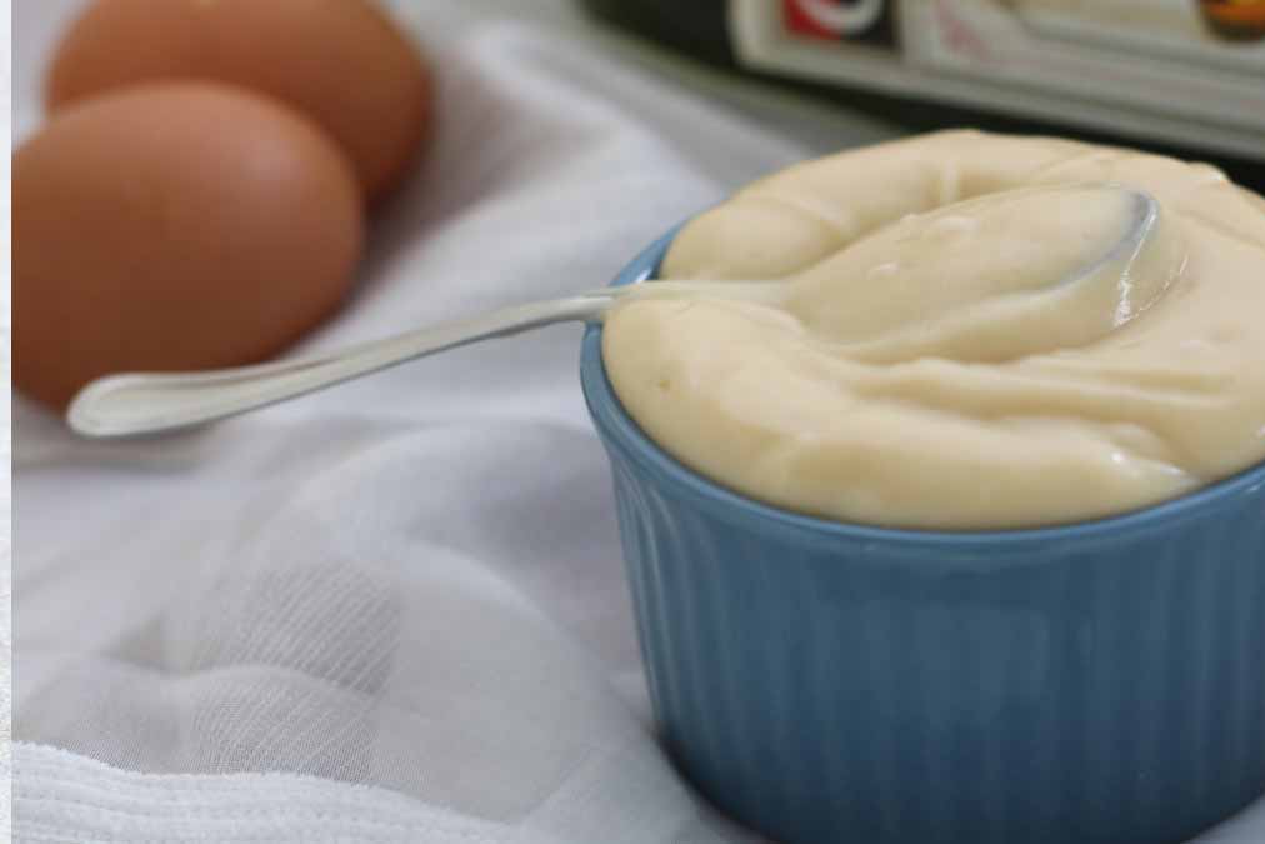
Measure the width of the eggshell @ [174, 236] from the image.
42 mm
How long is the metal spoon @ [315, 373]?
135 mm
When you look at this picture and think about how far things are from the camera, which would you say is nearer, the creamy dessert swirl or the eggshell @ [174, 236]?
the creamy dessert swirl
